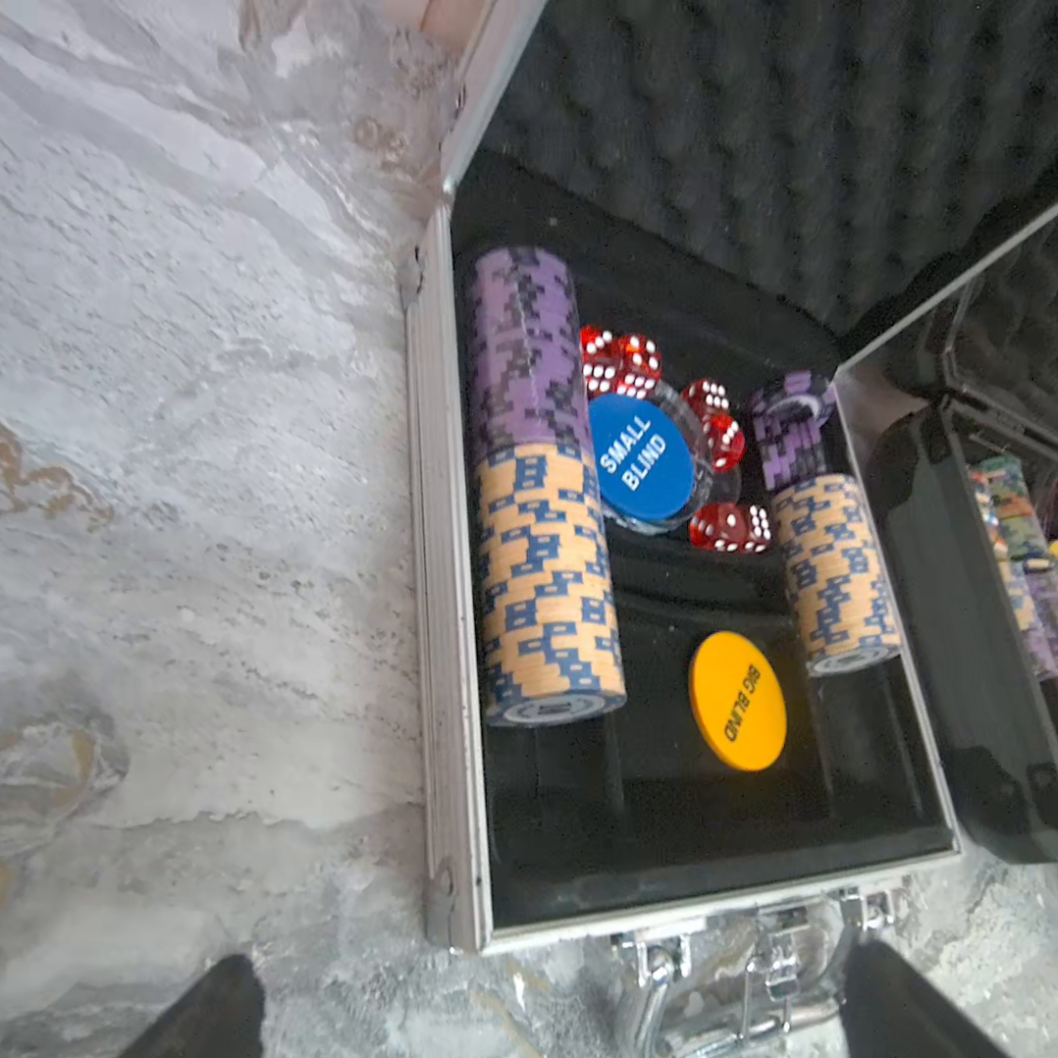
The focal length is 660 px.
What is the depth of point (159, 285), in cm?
18.5
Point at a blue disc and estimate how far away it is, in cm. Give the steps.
Pixel: (647, 468)
Opposite edges: (637, 399), (652, 520)
Span in the image = sqrt((652 - 637)^2 + (520 - 399)^2) = 122 px
Physical span: about 4.4 cm
Depth = focal length * physical span / span in the image = 660 * 4.4 / 122 = 23.8 cm
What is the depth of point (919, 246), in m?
0.257
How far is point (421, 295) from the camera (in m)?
0.215
